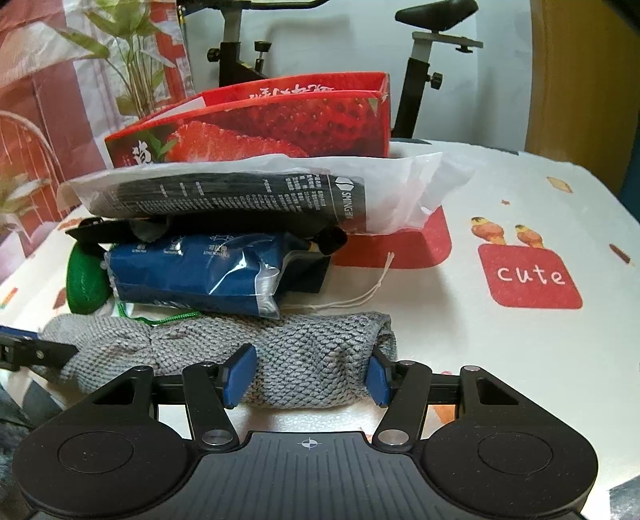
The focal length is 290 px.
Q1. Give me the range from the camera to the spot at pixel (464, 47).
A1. The spot at pixel (464, 47) sits about 57.2 cm away.

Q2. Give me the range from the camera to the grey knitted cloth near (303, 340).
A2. The grey knitted cloth near (303, 340) sits about 14.0 cm away.

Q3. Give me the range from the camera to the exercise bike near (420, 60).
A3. The exercise bike near (420, 60) sits about 64.4 cm away.

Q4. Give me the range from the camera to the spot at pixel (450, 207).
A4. The spot at pixel (450, 207) sits about 30.0 cm away.

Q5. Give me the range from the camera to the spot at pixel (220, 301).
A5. The spot at pixel (220, 301) sits about 17.6 cm away.

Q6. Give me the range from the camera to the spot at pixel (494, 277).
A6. The spot at pixel (494, 277) sits about 21.6 cm away.

